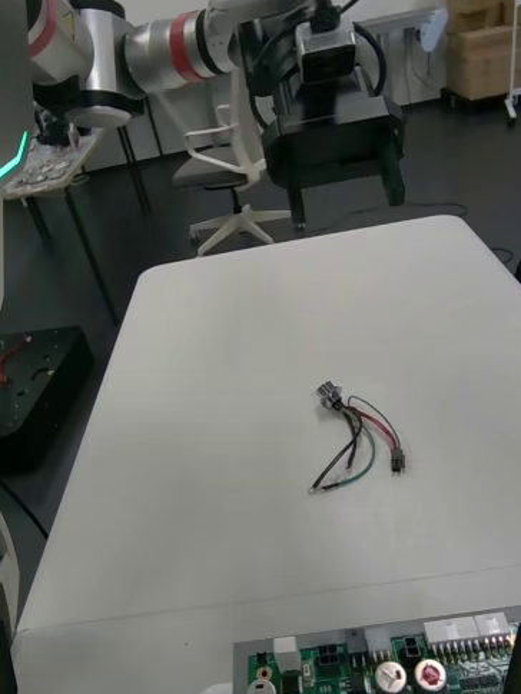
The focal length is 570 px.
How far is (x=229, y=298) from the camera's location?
1120mm

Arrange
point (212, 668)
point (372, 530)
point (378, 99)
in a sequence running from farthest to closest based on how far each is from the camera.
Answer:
point (372, 530), point (212, 668), point (378, 99)

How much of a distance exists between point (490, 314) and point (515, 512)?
1.337 ft

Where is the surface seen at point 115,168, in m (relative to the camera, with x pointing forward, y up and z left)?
(5.181, 1.628, 1.321)

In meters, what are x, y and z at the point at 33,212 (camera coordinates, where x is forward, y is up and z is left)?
(4.120, 0.976, 1.646)

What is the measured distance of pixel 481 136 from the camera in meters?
4.204

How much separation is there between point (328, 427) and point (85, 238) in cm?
206.3

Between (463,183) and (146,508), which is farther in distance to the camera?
(463,183)

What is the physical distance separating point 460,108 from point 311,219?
2378mm

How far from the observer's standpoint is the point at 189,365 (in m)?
0.940

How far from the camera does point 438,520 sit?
1.935 ft

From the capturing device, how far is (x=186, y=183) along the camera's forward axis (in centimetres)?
294.7

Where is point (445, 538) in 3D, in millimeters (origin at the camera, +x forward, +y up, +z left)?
(568, -197, -191)

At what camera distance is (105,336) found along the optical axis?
262.4cm

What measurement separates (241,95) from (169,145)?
2387 mm

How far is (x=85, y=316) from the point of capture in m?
2.840

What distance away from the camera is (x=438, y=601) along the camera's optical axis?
51.3 centimetres

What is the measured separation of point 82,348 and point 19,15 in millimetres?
2102

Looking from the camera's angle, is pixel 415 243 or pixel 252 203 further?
pixel 252 203

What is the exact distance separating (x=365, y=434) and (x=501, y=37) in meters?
4.686

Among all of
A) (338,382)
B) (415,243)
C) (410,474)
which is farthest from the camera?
(415,243)

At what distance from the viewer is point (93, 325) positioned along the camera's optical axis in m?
2.746

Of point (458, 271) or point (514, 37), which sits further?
point (514, 37)
